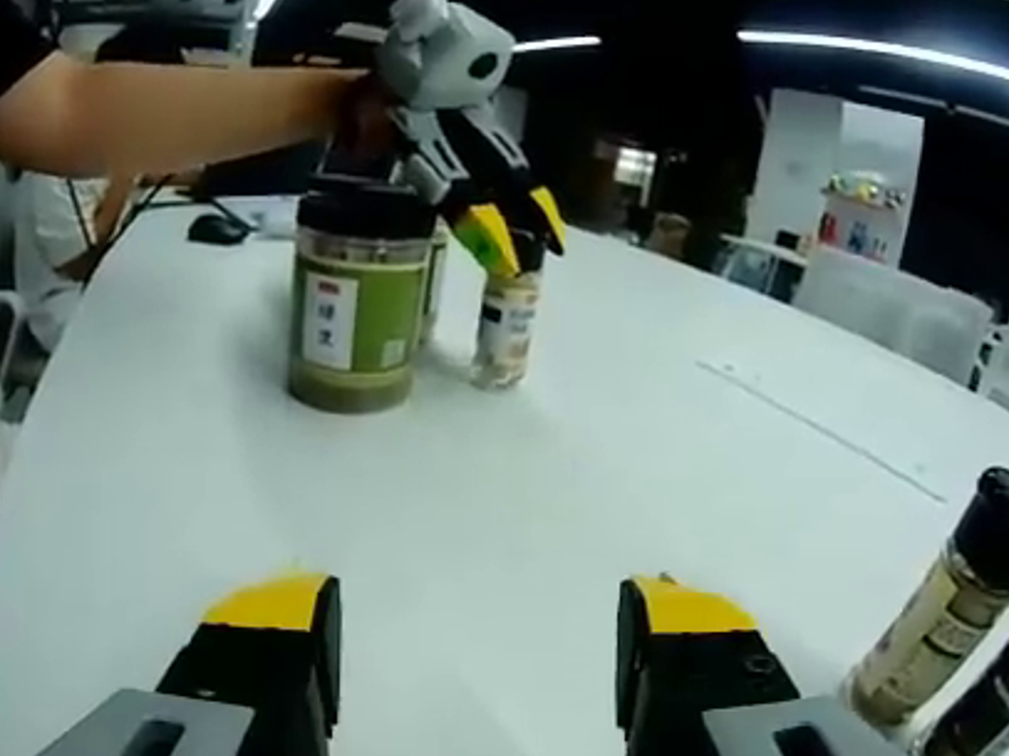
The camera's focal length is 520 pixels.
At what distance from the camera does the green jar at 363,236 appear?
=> roughly 0.274 m
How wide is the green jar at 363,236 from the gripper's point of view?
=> roughly 0.075 m
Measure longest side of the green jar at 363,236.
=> roughly 0.133 m
